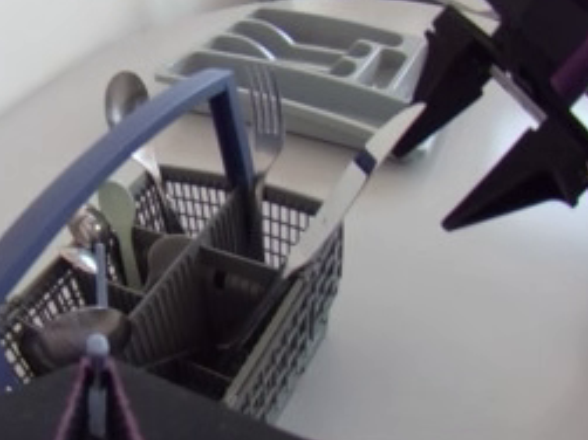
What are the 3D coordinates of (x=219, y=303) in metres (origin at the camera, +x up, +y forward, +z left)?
(-0.054, 0.344, 0.048)

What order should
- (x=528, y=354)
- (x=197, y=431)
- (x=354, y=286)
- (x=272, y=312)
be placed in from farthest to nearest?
(x=354, y=286), (x=528, y=354), (x=272, y=312), (x=197, y=431)

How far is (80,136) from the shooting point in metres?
0.66

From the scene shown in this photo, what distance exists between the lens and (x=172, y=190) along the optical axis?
39.1 centimetres

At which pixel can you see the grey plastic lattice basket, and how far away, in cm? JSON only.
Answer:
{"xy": [294, 331], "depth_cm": 30.1}

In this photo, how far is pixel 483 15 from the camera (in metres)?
0.96

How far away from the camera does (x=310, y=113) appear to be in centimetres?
58.6

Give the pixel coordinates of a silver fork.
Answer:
[258, 94]

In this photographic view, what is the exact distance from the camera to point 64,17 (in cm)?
82.1

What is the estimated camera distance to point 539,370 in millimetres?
382

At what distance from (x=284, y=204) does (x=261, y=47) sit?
1.467 ft

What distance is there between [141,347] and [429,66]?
244 millimetres

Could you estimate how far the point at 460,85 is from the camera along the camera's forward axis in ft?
1.07

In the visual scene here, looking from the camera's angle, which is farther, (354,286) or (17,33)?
(17,33)

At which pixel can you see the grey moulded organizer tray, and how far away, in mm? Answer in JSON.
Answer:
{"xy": [305, 50], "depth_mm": 774}

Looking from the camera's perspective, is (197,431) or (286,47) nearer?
(197,431)

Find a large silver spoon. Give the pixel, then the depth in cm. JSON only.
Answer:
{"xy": [122, 94], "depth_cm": 35.5}

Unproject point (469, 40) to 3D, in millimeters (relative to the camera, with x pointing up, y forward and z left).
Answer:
(104, 301, -114)

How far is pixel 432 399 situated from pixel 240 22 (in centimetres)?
62.8

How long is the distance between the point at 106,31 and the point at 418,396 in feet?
2.84

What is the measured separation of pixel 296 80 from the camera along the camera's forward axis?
663 mm
